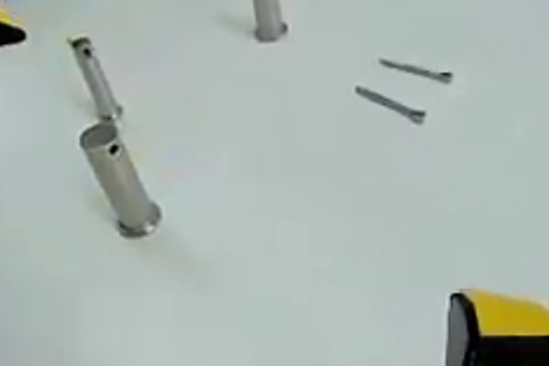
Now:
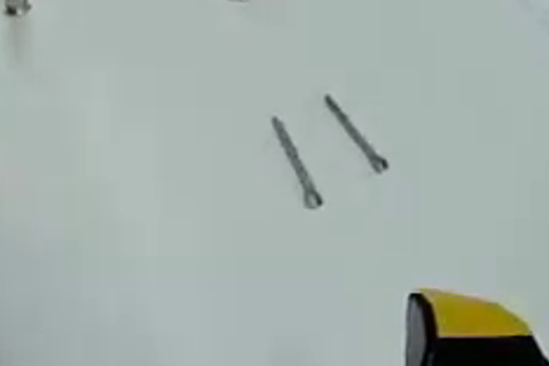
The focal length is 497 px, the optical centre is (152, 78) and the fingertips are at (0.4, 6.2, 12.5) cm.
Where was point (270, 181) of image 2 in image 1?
[380, 122]
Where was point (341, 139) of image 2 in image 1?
[409, 78]
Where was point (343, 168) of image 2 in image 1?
[423, 91]
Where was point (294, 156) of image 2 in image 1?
[385, 101]
